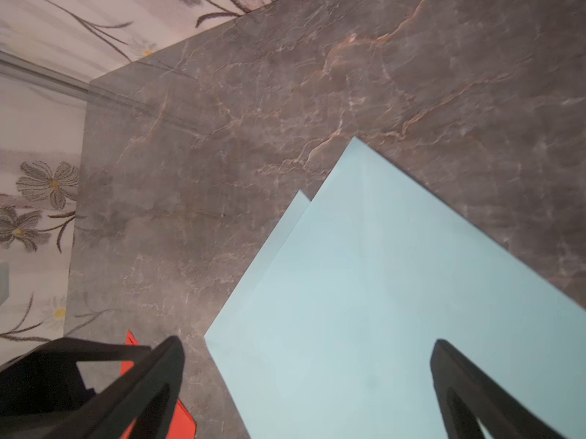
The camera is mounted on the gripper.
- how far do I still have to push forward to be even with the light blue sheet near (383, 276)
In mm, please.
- 67 millimeters in the pointing direction.
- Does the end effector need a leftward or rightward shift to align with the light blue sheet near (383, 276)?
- It's right for the light blue sheet near (383, 276).
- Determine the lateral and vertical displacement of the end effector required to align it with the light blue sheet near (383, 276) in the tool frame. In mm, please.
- You'd move 52 millimeters right and 20 millimeters down.
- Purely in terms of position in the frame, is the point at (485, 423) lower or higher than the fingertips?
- In the frame, the point at (485, 423) appears lower than the fingertips.
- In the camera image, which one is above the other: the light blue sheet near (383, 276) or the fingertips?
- In the camera image, the light blue sheet near (383, 276) is above the fingertips.
